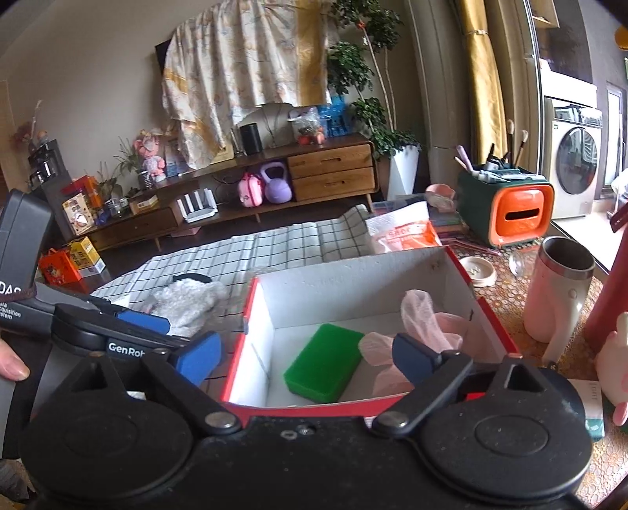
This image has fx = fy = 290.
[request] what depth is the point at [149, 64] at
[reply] about 1.52m
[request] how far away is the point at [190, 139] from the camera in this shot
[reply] about 1.77m
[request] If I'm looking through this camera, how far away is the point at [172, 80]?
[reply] about 1.50m
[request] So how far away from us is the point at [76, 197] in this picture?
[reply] about 1.83m
